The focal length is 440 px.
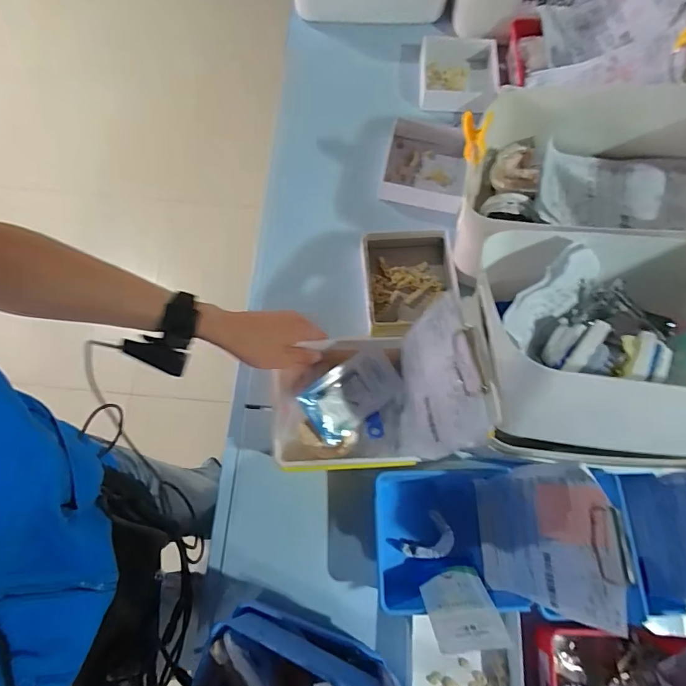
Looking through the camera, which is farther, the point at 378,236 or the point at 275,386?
the point at 378,236

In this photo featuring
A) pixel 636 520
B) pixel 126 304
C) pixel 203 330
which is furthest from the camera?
pixel 636 520

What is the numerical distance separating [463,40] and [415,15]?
87 millimetres

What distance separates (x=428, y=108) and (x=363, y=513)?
2.078 ft

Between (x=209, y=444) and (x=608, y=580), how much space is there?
45.41 inches

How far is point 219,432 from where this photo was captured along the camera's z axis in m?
1.353

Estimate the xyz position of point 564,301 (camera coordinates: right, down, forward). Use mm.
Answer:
(224, -41, 454)

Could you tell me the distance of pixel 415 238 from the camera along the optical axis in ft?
2.162

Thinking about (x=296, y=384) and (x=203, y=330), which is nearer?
(x=203, y=330)

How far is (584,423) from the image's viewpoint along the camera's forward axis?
1.303ft

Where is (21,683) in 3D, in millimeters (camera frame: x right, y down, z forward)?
(-253, 269, 328)

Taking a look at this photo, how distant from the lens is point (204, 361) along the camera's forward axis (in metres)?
1.450

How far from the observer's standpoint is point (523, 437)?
0.425 meters

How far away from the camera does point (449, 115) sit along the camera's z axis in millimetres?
729

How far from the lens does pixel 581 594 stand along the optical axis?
15.78 inches

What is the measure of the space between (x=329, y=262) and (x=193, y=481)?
50.3 cm

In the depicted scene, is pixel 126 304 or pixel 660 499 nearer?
pixel 126 304

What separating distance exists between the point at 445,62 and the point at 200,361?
42.66 inches

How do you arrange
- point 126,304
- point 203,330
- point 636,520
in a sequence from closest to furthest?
point 126,304, point 203,330, point 636,520

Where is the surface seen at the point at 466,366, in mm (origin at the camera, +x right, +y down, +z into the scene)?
(115, 24, 416)

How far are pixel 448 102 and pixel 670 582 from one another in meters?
0.715

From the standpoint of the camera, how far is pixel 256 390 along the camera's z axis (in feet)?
1.990

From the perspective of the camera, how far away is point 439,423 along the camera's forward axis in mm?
448
